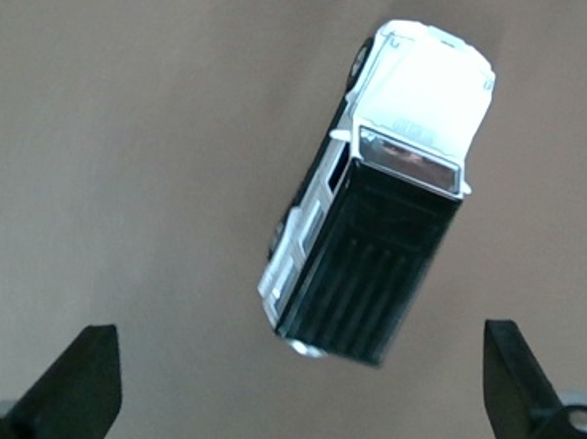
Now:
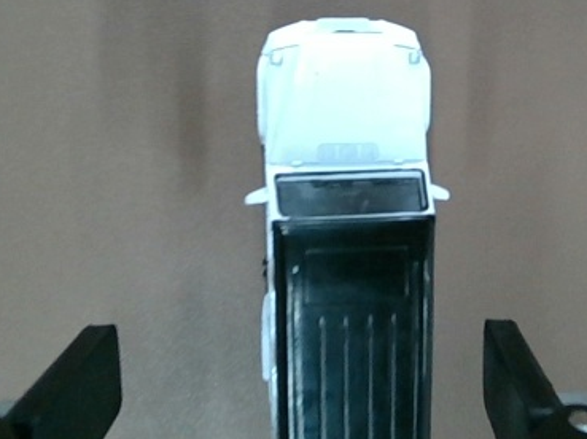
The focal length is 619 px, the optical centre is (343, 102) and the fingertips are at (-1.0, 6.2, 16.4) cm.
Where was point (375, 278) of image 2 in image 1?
[404, 227]
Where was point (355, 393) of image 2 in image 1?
[351, 302]
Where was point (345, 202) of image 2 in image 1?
[402, 165]
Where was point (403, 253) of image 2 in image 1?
[431, 217]
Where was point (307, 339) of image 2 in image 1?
[338, 249]
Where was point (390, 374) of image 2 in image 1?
[381, 299]
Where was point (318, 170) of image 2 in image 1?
[390, 135]
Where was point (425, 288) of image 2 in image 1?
[433, 248]
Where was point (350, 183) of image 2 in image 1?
[409, 153]
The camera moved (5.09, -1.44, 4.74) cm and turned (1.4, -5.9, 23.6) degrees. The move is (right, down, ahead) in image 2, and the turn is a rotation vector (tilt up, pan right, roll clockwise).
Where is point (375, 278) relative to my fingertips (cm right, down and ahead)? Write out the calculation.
Same point in image 1: (404, 227)
Lens distortion: small
With the camera's turn undone = (404, 227) rotated by (-1.4, 5.9, -23.6) degrees = (517, 196)
Parallax in x = 517 − 375 = 142 px
Pixels from centre = 517 − 343 = 174 px
Depth = (focal length × move right − pixels from centre × move ahead) ÷ parallax = (619 × 5.09 − 174 × 4.74) ÷ 142 = (3150.71 − 824.76) ÷ 142 = 2325.95 ÷ 142 = 16.4 cm
Right of the camera = (x − centre x) × depth ÷ focal length = (375 − 343) × 16.4 ÷ 619 = 0.8 cm
Down from the camera = (y − centre y) × depth ÷ focal length = (278 − 102) × 16.4 ÷ 619 = 4.7 cm
Offset = (right, down, depth) − fingertips = (0.8, 4.7, 16.4) − (-1.0, 6.2, 16.4) = (1.8, -1.5, 0.0) cm
Between the fingers? maybe
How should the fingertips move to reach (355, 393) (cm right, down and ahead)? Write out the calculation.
Same point in image 1: (351, 302)
Lens distortion: small
With the camera's turn undone = (351, 302) rotated by (-1.4, 5.9, -23.6) degrees = (498, 288)
Parallax in x = 498 − 355 = 143 px
Pixels from centre = 498 − 343 = 155 px
Depth = (focal length × move right − pixels from centre × move ahead) ÷ parallax = (619 × 5.09 − 155 × 4.74) ÷ 143 = (3150.71 − 734.7) ÷ 143 = 2416.01 ÷ 143 = 16.9 cm
Right of the camera = (x − centre x) × depth ÷ focal length = (355 − 343) × 16.9 ÷ 619 = 0.3 cm
Down from the camera = (y − centre y) × depth ÷ focal length = (393 − 102) × 16.9 ÷ 619 = 7.9 cm
Offset = (right, down, depth) − fingertips = (0.3, 7.9, 16.9) − (-1.0, 6.2, 16.4) = (1.3, 1.7, 0.5) cm
Between the fingers? no
